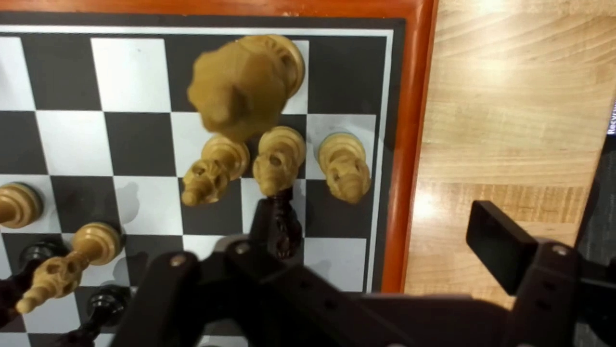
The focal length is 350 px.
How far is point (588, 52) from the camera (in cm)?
21.2
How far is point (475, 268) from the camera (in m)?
0.26
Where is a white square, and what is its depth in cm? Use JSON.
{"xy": [334, 270], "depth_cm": 23.7}
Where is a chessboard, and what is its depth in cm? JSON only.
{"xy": [76, 144], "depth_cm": 21.6}
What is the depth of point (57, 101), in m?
0.21
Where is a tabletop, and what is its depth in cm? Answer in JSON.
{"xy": [500, 120], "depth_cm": 22.6}
